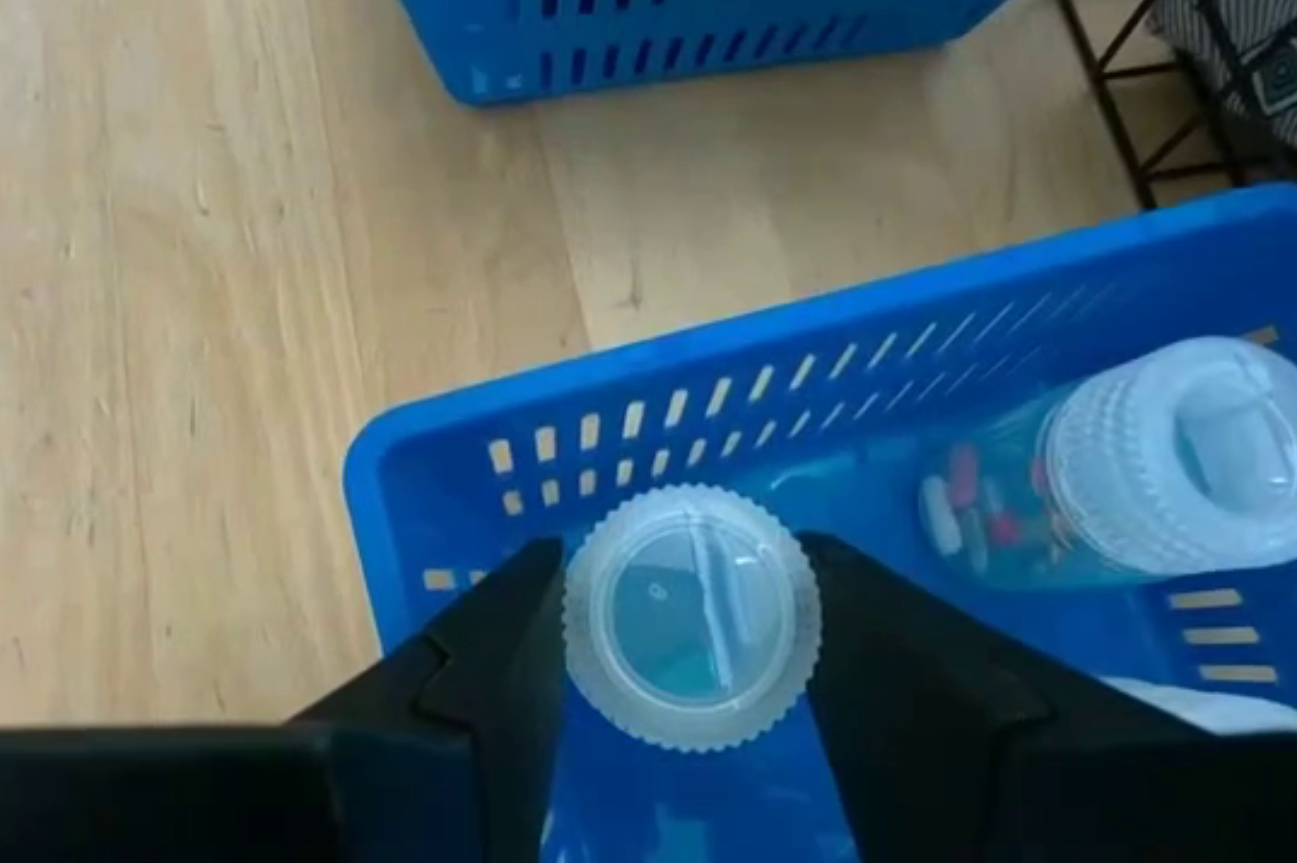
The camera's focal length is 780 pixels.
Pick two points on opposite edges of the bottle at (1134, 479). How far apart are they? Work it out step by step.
True size ≈ 3.0 cm
Opposite edges: (1121, 367), (1147, 580)
Size in the image = √((1147 - 1121)² + (580 - 367)²) = 215 px
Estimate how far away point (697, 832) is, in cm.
14.4
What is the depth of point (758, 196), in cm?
17.8
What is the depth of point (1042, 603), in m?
0.158
